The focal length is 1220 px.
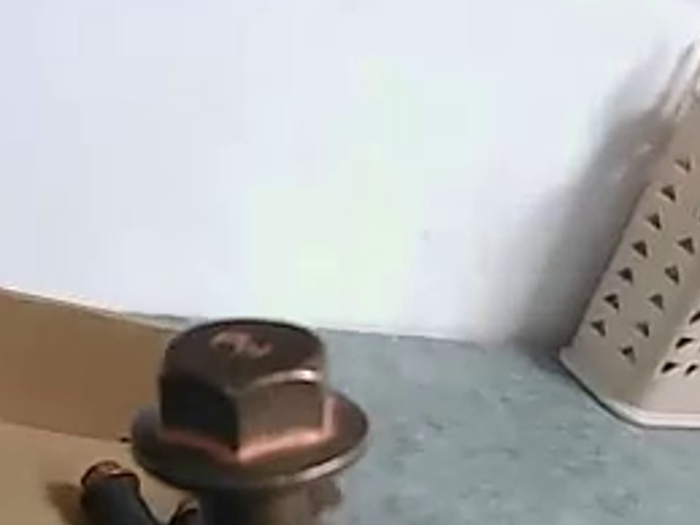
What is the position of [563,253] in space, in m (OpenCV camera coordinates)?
(0.113, -0.004, 0.657)

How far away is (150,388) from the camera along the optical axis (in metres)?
0.430

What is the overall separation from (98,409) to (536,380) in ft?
0.983

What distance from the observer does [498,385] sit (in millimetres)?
636

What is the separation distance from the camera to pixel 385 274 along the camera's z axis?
23.72 inches

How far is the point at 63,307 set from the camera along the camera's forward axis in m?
0.408

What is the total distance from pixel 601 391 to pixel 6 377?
357mm

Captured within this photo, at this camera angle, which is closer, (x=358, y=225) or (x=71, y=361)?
(x=71, y=361)

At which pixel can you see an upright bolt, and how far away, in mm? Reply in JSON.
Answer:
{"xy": [250, 461], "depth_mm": 111}

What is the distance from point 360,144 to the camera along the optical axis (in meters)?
0.558

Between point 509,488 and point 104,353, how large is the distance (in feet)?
0.674

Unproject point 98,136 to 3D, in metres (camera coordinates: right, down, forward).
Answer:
(-0.100, -0.050, 0.491)

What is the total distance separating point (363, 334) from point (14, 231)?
0.201 metres

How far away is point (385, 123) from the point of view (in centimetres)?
55.9

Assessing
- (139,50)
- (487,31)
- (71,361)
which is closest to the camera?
(71,361)

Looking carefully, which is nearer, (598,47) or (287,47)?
(287,47)

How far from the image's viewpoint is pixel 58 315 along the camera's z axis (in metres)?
0.409

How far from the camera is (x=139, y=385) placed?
428 mm
